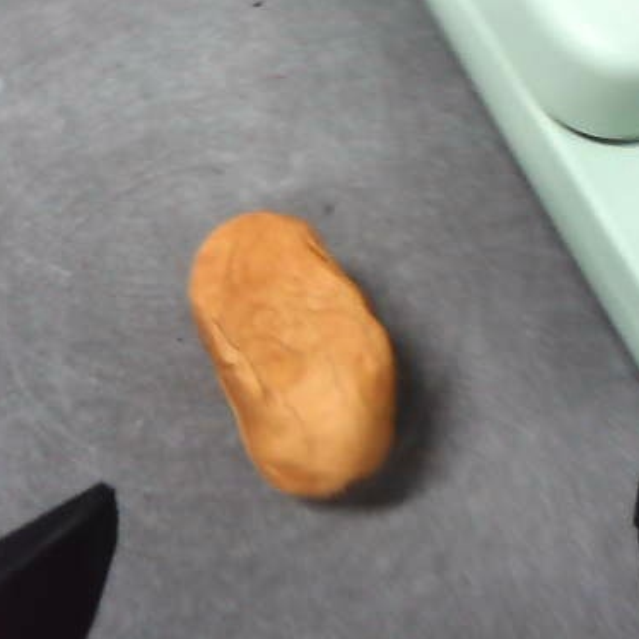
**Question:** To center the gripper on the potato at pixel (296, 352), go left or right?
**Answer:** left

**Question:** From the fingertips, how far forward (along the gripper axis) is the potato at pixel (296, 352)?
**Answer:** 95 mm

